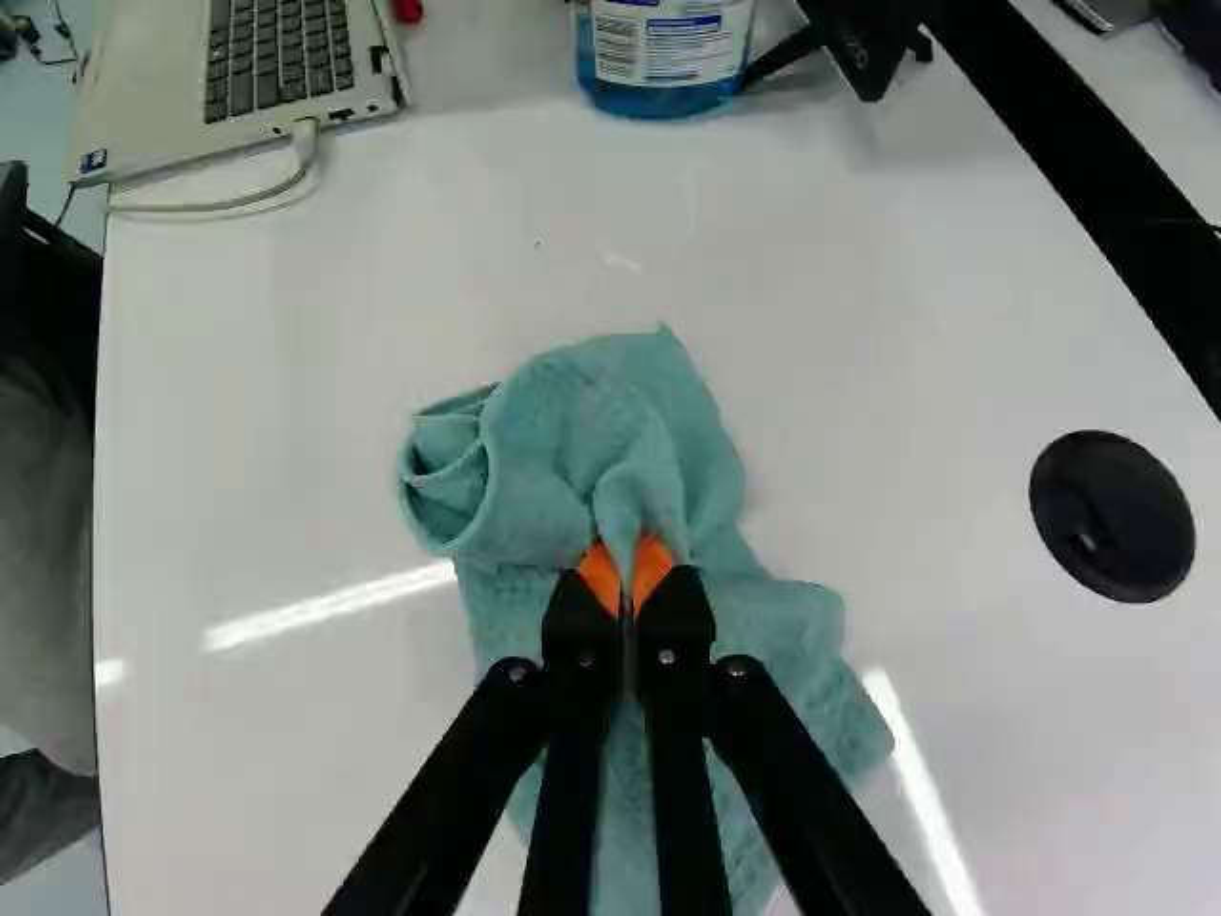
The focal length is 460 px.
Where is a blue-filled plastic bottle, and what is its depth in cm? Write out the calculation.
Position in the image: (655, 58)
Opposite edges: (577, 59), (745, 59)
Apparent span = 745 − 577 = 168 px
True span ≈ 10.4 cm
Distance = focal length × true span ÷ apparent span = 460 × 10.4 ÷ 168 = 28.5 cm
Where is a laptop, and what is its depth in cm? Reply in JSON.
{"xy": [187, 81], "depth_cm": 29.6}
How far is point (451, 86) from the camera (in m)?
0.315
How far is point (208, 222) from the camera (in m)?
0.274
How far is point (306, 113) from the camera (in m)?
0.290
